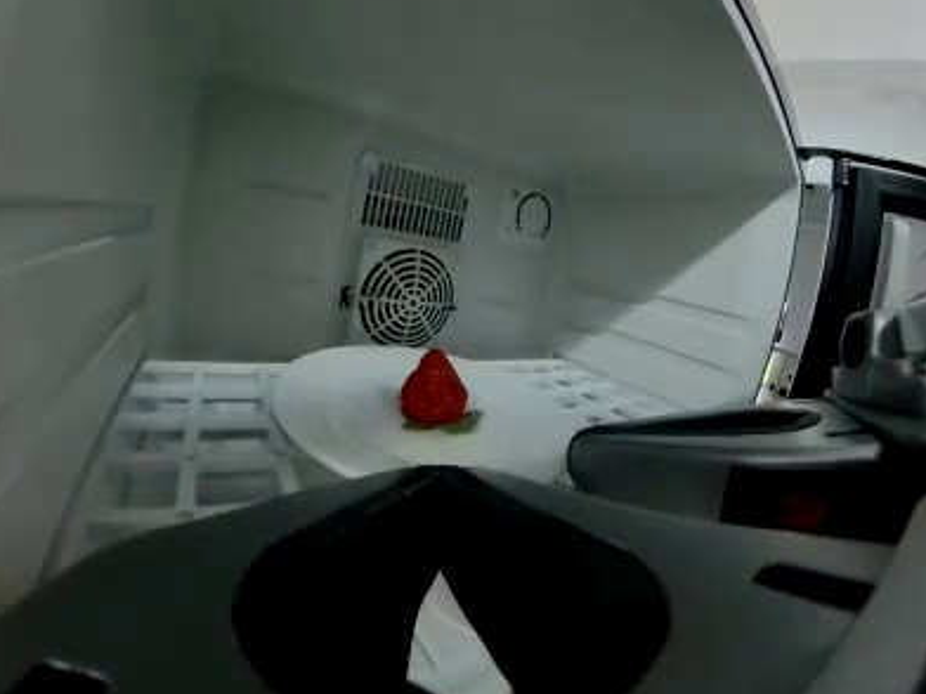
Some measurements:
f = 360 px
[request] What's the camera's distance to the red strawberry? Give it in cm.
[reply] 16.5
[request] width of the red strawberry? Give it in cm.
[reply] 3.0
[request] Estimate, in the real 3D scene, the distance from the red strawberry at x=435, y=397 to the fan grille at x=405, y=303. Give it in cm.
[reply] 10.8
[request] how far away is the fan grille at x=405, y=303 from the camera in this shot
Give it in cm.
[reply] 26.1
